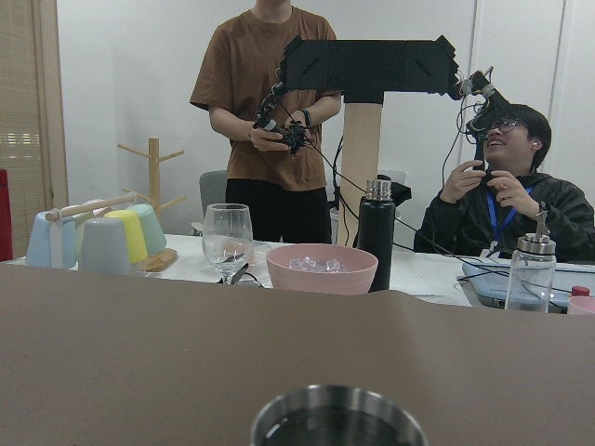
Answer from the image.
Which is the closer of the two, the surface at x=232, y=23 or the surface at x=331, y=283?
the surface at x=331, y=283
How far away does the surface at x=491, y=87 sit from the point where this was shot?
1.056 metres
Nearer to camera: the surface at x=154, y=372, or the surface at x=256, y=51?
the surface at x=154, y=372
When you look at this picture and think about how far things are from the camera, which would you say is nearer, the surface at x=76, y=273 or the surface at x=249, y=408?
the surface at x=249, y=408
